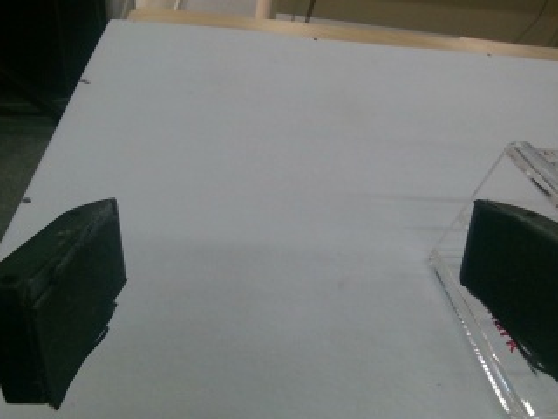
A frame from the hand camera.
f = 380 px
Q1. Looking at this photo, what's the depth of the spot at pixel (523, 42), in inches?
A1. 64.0

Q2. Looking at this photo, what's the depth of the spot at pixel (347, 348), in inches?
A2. 6.2

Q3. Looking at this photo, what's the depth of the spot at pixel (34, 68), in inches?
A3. 46.1

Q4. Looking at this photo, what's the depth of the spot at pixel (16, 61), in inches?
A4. 45.2

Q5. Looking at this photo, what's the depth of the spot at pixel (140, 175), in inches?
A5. 8.2

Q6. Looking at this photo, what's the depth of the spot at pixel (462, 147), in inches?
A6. 11.3

